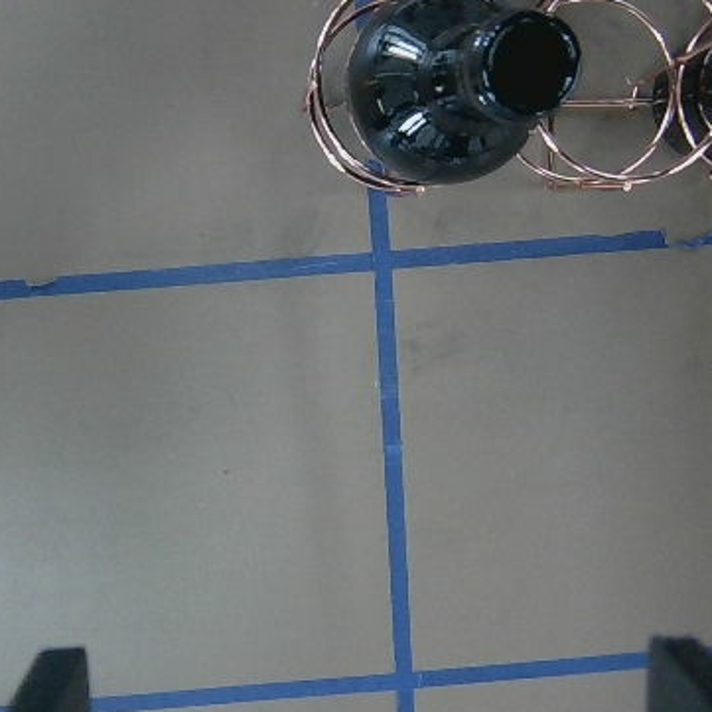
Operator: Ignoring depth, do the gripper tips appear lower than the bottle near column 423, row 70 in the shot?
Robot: yes
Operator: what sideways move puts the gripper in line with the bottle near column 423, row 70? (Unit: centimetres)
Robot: right by 3.1 cm
